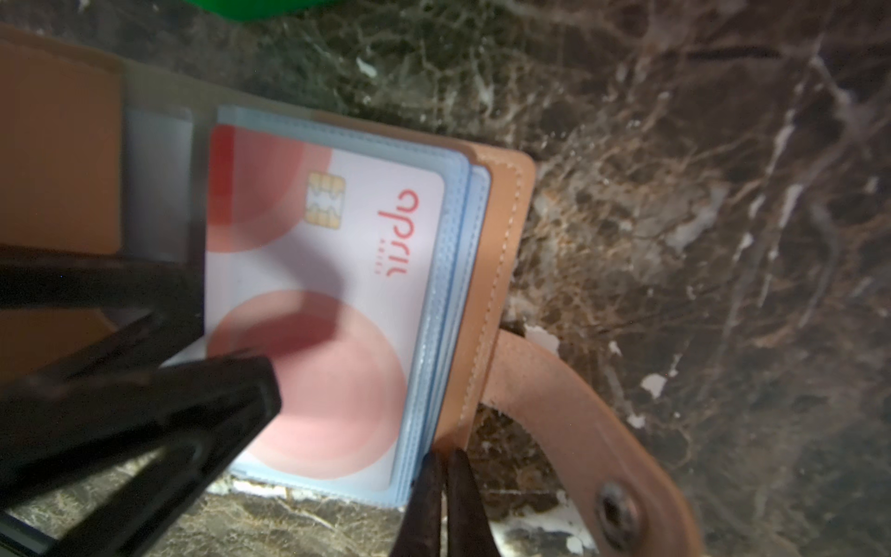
How far to the left or right of where the gripper is pointing is the white credit card at (337, 270)? Answer in cm. -> The horizontal offset in the image from the tool tip to the white credit card at (337, 270) is 2.6 cm left.
How far forward until the jaws are level with the top blue sleeve at (449, 289)? Answer in cm. -> The gripper's remaining advance to be level with the top blue sleeve at (449, 289) is 0.5 cm.
Determine, in the wrist camera frame, whether the TCP must shift up or down to point straight at the top blue sleeve at (449, 289). -> Aiming the end effector at the top blue sleeve at (449, 289) requires, in the camera image, a move up.
What is the vertical displacement of the white credit card at (337, 270) from the gripper axis in the gripper's own frame? Answer in cm. -> From the hand camera's perspective, the white credit card at (337, 270) is offset from the gripper centerline by 5.7 cm up.
Teleop check — nudging the hand 2 cm forward, would it still be short of the white credit card at (337, 270)? Return a boolean. -> false
